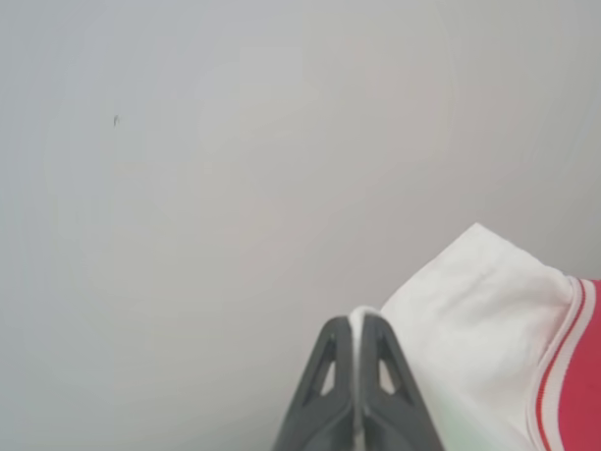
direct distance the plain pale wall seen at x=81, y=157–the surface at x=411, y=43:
306 millimetres
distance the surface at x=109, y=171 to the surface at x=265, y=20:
192 millimetres
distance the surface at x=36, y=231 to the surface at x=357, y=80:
327 millimetres
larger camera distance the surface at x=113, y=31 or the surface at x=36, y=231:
the surface at x=36, y=231
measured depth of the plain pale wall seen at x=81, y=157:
446 millimetres
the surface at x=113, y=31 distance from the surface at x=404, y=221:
331 millimetres
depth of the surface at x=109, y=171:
457 millimetres
